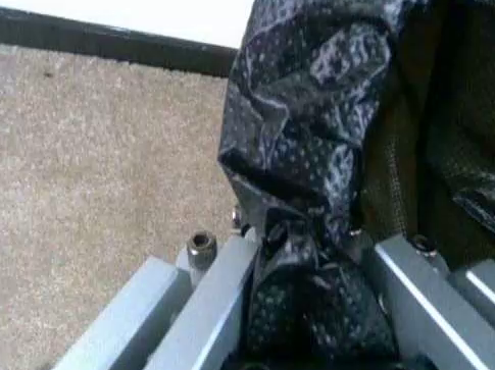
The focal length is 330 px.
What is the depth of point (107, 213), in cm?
42.4
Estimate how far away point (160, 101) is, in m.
0.50
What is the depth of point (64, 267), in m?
0.39
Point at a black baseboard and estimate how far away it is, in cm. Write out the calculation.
Location: (78, 34)
Edges: (80, 53), (85, 23)
Span in the image = sqrt((85 - 80)^2 + (53 - 23)^2) = 30 px
Real span ≈ 4.1 cm
Distance from the camera = focal length * real span / span in the image = 330 * 4.1 / 30 = 45.1 cm
